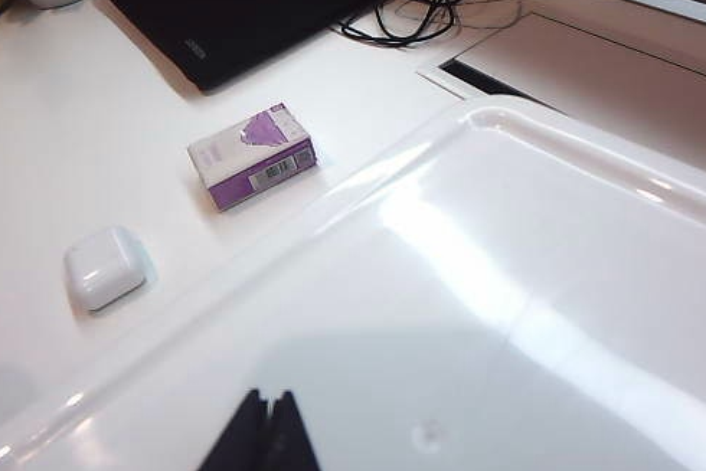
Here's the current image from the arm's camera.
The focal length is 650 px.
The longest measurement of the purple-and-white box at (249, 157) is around 73 millimeters.
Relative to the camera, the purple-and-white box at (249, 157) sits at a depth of 425 millimeters.
